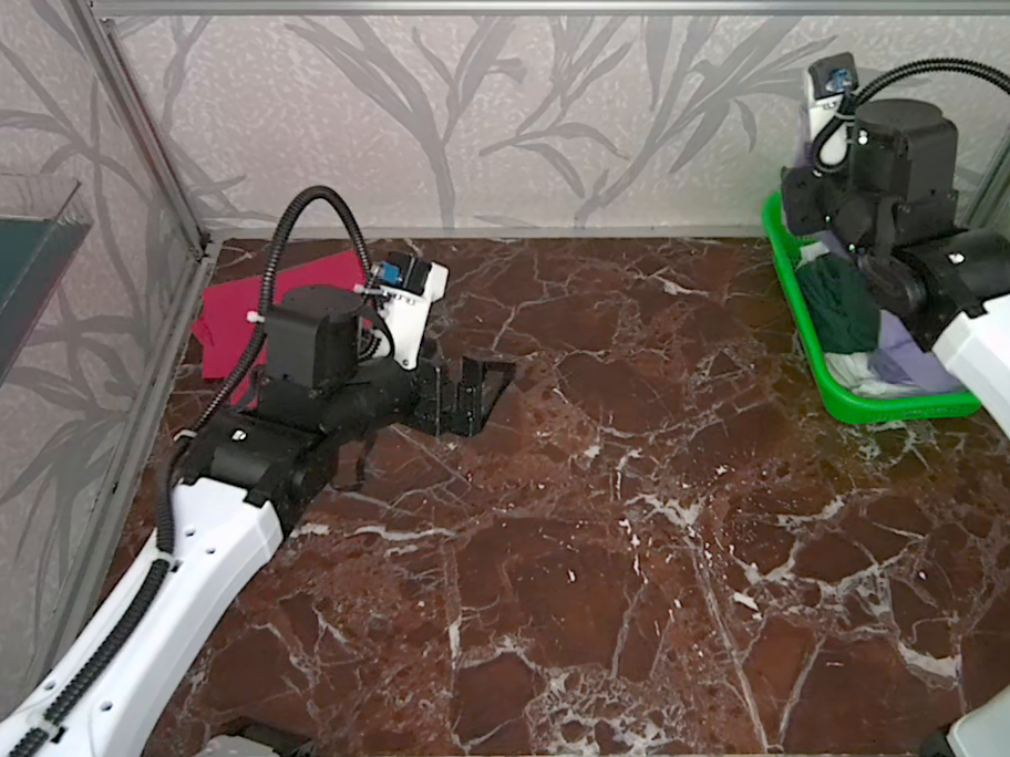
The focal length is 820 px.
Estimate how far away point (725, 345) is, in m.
1.119
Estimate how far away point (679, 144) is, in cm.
117.4
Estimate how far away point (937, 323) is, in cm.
54.0
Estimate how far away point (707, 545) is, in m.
0.926
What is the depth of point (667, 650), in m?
0.852
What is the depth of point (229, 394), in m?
0.584
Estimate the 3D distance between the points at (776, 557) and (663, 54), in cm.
63.6
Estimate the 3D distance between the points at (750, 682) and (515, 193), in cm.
73.1
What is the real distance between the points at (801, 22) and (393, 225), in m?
0.655
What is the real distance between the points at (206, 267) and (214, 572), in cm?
85.0
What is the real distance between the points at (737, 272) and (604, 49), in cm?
37.9
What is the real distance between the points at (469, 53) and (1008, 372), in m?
0.772
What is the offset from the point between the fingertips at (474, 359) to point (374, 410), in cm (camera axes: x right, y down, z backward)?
-6.7, 3.2, 12.7
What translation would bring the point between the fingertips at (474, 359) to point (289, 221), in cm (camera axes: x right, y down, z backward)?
-11.3, -11.0, 19.2
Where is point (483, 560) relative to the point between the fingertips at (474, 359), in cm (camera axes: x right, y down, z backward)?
-0.4, 23.6, -14.8
